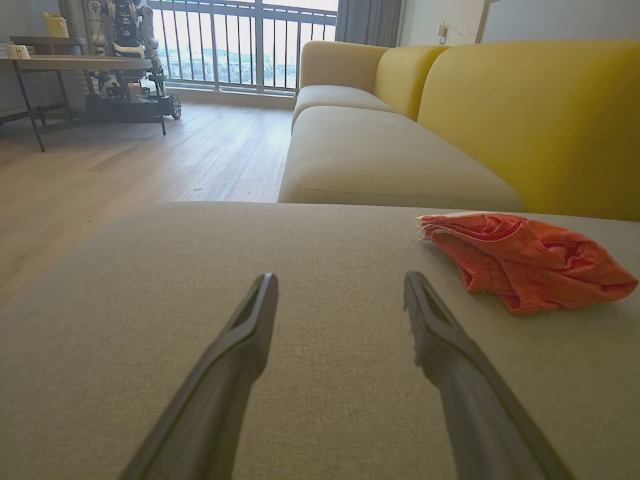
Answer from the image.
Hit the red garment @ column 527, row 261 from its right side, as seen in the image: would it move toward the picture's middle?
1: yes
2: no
1
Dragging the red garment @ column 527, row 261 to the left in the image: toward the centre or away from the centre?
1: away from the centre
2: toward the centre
2
